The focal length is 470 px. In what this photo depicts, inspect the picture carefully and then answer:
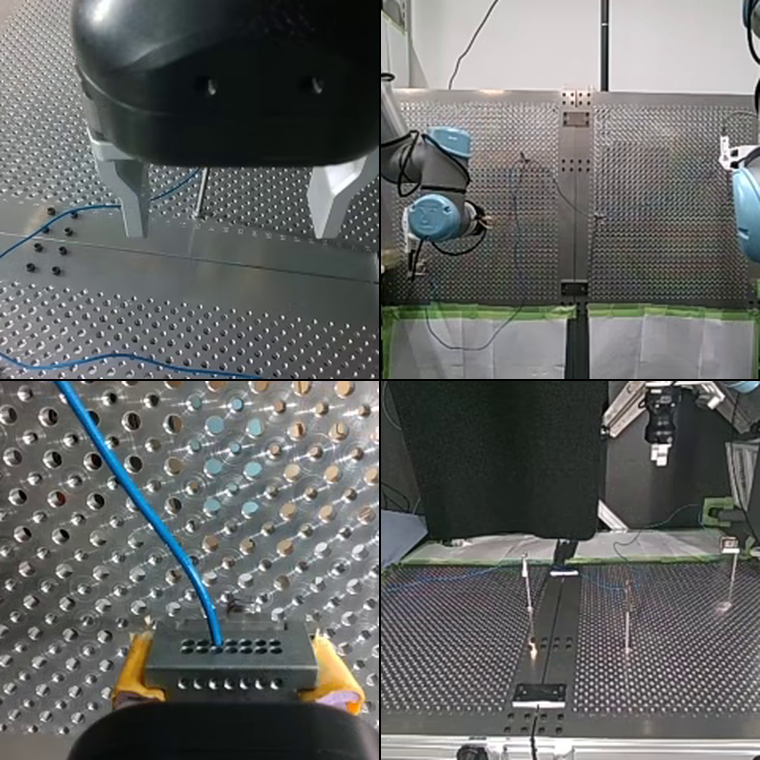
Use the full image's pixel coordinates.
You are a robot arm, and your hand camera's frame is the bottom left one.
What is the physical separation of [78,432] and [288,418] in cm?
10.4

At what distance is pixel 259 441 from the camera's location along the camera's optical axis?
0.236m

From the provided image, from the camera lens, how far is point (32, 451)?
0.249 meters

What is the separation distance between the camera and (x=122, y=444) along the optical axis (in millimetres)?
243

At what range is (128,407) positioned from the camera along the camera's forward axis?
0.236 metres

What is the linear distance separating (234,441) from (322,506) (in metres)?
0.057

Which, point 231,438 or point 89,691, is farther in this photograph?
point 89,691

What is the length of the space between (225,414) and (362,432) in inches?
2.67

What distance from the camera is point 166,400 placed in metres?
0.233

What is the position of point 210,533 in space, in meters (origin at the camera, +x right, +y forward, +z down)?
(0.012, 0.256, -0.020)

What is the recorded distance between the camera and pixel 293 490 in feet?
0.799

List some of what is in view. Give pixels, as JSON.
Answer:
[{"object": "dark grey connector", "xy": [231, 675]}, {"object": "blue cable", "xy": [149, 514]}]

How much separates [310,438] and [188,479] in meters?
0.064

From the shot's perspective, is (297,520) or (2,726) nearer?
(297,520)

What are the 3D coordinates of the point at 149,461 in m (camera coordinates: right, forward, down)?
(-0.020, 0.245, -0.056)

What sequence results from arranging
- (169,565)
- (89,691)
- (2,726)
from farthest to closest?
(2,726) → (89,691) → (169,565)

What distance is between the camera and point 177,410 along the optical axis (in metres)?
0.234

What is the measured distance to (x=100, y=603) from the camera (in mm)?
279
